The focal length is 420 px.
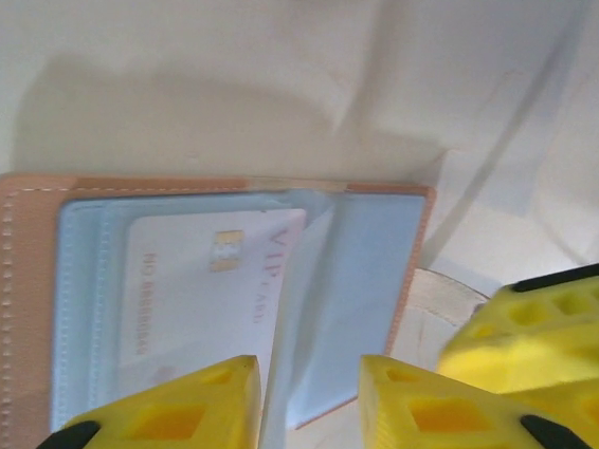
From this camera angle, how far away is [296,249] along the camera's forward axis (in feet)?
0.455

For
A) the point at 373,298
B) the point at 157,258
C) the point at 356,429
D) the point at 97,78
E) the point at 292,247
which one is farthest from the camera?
the point at 356,429

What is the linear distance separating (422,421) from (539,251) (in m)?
0.327

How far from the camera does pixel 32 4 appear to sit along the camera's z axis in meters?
0.073

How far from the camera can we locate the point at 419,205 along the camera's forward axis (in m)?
0.187

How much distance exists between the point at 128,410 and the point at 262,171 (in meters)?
0.072

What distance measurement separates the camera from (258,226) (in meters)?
0.124

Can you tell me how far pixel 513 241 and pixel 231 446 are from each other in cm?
27.9

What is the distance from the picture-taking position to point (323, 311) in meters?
0.162

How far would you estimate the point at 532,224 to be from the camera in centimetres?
30.6

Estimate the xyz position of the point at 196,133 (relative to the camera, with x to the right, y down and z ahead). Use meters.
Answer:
(-0.025, -0.022, 0.102)

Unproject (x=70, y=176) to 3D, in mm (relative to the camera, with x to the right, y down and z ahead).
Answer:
(-48, -10, 87)

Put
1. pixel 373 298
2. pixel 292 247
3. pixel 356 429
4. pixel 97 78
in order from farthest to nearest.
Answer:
1. pixel 356 429
2. pixel 373 298
3. pixel 292 247
4. pixel 97 78

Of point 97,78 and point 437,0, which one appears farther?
point 437,0

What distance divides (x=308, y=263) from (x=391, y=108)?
6.3 centimetres

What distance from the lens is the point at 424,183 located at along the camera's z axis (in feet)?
0.600

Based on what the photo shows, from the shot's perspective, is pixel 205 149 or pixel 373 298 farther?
pixel 373 298

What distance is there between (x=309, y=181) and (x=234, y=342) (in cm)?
5.7

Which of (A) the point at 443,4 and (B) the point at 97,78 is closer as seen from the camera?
(B) the point at 97,78

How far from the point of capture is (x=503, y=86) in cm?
20.1

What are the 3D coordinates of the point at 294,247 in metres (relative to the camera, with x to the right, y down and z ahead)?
(-0.002, 0.008, 0.137)

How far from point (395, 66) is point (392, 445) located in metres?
0.121

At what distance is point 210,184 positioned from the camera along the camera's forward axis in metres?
0.110
